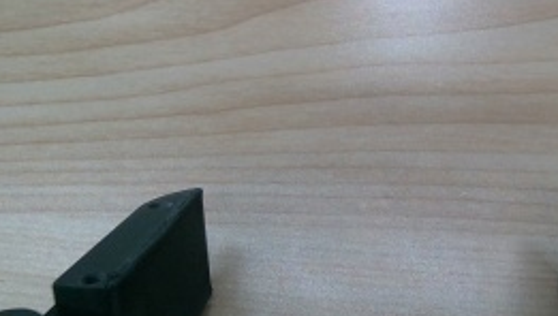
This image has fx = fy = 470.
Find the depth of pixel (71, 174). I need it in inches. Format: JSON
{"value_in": 5.0}
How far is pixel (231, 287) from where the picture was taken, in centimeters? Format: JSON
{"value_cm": 10.5}
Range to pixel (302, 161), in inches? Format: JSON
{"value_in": 4.7}
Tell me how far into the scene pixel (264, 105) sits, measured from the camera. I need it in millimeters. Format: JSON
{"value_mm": 130}
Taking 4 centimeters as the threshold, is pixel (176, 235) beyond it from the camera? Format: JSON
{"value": true}
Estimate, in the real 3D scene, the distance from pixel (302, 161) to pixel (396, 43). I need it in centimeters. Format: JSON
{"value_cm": 4.8}
